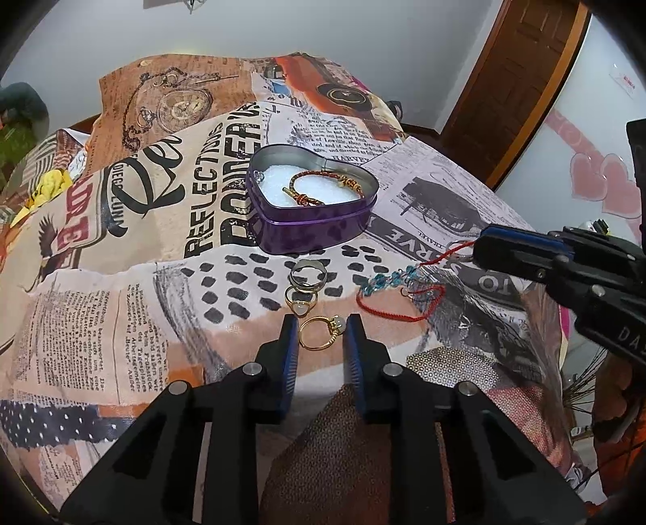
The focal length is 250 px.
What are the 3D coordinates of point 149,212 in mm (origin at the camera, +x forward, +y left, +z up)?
(174, 150, 41)

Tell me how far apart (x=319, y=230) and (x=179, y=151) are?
0.226 metres

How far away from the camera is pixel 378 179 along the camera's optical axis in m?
0.244

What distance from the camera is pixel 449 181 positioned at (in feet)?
0.898

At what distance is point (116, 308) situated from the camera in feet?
0.362

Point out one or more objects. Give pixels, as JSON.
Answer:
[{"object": "brown wooden door", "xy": [521, 69]}]

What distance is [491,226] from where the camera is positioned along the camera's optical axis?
0.378 feet

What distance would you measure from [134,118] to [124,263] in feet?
1.414

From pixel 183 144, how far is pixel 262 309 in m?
0.259

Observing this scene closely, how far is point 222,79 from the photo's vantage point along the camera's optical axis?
0.422m

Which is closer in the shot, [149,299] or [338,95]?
[149,299]

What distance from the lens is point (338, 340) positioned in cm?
11.9

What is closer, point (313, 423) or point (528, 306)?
point (313, 423)

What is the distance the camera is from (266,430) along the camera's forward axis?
8.5 centimetres

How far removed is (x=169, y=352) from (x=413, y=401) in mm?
114

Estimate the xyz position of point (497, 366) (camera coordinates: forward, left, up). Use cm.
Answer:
(10.0, -9.3, -5.7)

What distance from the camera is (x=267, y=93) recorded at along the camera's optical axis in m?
0.396
